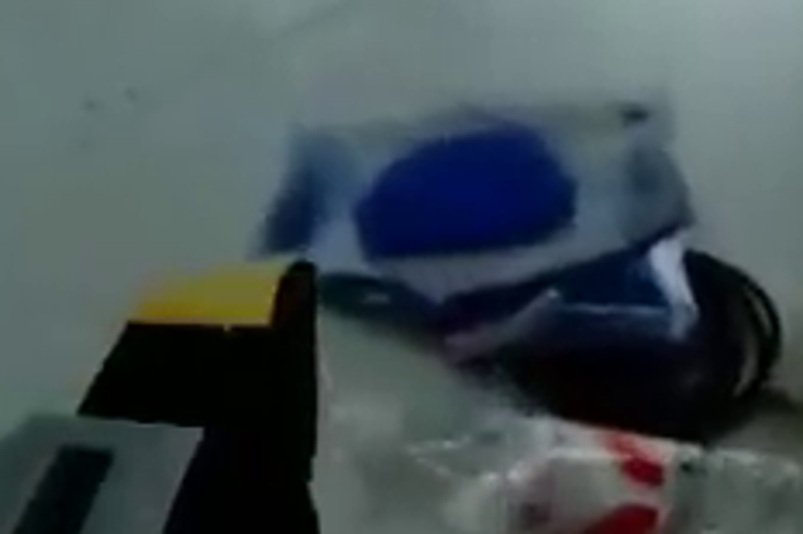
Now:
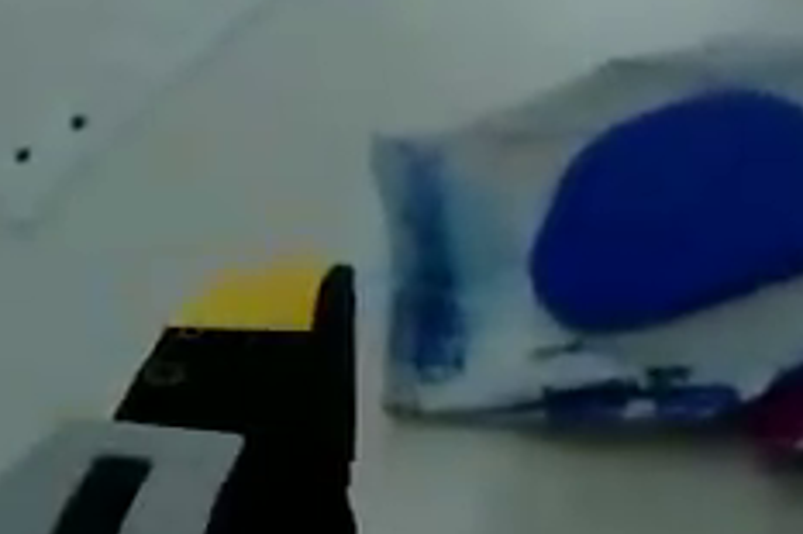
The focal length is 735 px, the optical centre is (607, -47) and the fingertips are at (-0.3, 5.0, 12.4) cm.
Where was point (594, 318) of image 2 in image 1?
[381, 248]
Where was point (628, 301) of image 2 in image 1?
[404, 242]
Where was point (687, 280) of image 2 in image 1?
[432, 232]
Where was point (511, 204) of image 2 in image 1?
[359, 177]
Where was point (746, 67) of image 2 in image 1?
[530, 117]
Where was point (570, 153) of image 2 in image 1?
[402, 152]
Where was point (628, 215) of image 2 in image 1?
[422, 194]
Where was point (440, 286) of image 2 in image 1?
[303, 213]
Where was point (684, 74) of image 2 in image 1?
[495, 115]
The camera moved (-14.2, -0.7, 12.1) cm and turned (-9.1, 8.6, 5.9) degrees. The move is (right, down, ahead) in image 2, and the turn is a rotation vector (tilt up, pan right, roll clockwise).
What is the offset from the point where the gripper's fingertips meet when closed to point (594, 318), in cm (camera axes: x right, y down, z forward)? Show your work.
Match in image 1: (381, 248)
Lens distortion: too large to triangulate
Depth by eye ~ 20.0 cm
Right of the camera ~ -0.4 cm
Down from the camera ~ 10.9 cm
From the fingertips = (right, down, depth) - fingertips = (-0.4, 10.9, 20.0) - (-0.3, 5.0, 12.4) = (-0.1, 5.9, 7.6) cm
Would the fingertips close on that exact spot? no
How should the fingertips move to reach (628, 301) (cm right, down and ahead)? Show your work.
Match in image 1: (404, 242)
Lens distortion: too large to triangulate
Depth by eye ~ 20.1 cm
Right of the camera ~ 0.6 cm
Down from the camera ~ 10.3 cm
From the fingertips = (right, down, depth) - fingertips = (0.6, 10.3, 20.1) - (-0.3, 5.0, 12.4) = (0.9, 5.3, 7.7) cm
Would the fingertips close on that exact spot? no
